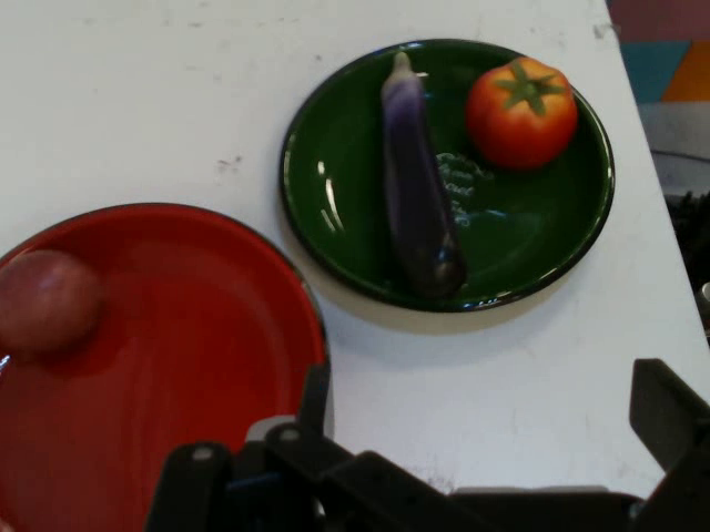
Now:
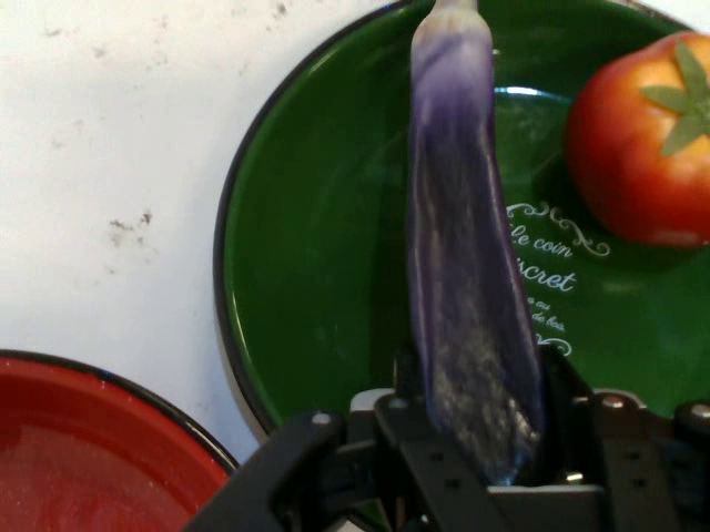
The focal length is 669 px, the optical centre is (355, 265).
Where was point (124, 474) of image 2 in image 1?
[227, 274]
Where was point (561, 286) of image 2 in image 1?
[466, 193]
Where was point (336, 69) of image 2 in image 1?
[346, 81]
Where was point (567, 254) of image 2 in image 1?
[470, 177]
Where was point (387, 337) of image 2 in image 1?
[369, 216]
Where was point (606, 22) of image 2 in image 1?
[493, 57]
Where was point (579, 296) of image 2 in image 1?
[476, 197]
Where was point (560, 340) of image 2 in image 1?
[463, 218]
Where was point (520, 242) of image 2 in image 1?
[445, 171]
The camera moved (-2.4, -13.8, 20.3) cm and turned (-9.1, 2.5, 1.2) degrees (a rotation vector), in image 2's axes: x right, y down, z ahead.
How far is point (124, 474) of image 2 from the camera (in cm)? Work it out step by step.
Same point in image 1: (227, 274)
Lens distortion: small
Corrected for the turn = (227, 274) rotated by (9.1, -2.5, -1.2) degrees = (194, 170)
Parallax in y = 170 - 474 = -304 px
Pixels from centre = 170 - 265 = -95 px
Depth = (focal length * move down - pixels from centre * move ahead) / parallax = (669 * (-13.8) - (-95) * 20.3) / (-304) = (-9232.2 - (-1928.5)) / (-304) = -7303.7 / (-304) = 24.0 cm
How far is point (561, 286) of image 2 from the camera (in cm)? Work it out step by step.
Same point in image 1: (466, 193)
Lens distortion: small
Corrected for the turn = (466, 193) rotated by (9.1, -2.5, -1.2) degrees = (436, 81)
Parallax in y = 81 - 286 = -205 px
Pixels from centre = 81 - 265 = -184 px
Depth = (focal length * move down - pixels from centre * move ahead) / parallax = (669 * (-13.8) - (-184) * 20.3) / (-205) = (-9232.2 - (-3735.2)) / (-205) = -5497 / (-205) = 26.8 cm
